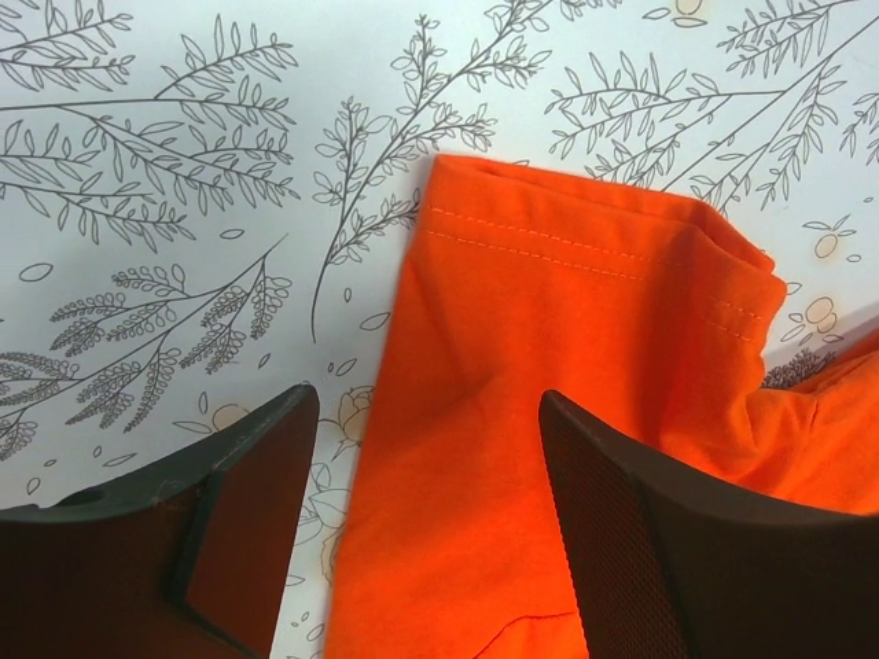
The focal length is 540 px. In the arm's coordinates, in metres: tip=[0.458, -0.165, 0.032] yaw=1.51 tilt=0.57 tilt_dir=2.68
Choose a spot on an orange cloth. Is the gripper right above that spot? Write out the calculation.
Orange cloth: pixel (621, 298)
Spot straight below the gripper: (412, 377)
Error right in the picture ~ 0.065 m
Error up in the picture ~ 0.021 m
Picture right, in the arm's axes = (cos(yaw), sin(yaw)) = (cos(1.51), sin(1.51)) = (0.061, 0.998)
Picture up, in the arm's axes = (-sin(yaw), cos(yaw)) = (-0.998, 0.061)
Move = error right * picture right + error up * picture up = 0.065 * (0.061, 0.998) + 0.021 * (-0.998, 0.061) = (-0.017, 0.066) m
Target = tip + move = (0.458, -0.165) + (-0.017, 0.066) = (0.441, -0.099) m
Length of the move = sqrt((-0.017)**2 + 0.066**2) = 0.068 m
Lined up (within 0.02 m)? 0.068 >= 0.02, so no
